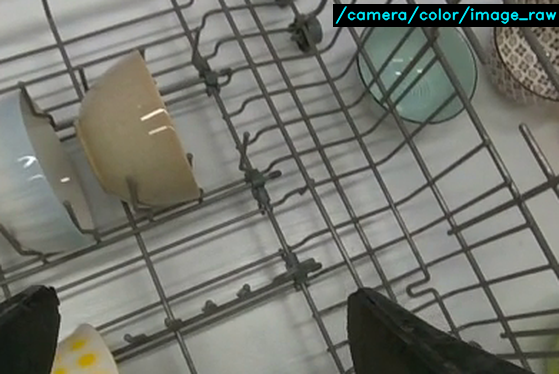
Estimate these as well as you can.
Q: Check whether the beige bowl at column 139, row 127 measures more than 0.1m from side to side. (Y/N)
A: N
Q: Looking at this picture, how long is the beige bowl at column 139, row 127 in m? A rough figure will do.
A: 0.10m.
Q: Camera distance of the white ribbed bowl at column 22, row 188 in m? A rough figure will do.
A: About 0.36m.
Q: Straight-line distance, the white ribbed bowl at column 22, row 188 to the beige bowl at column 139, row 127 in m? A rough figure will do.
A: The distance is about 0.09m.
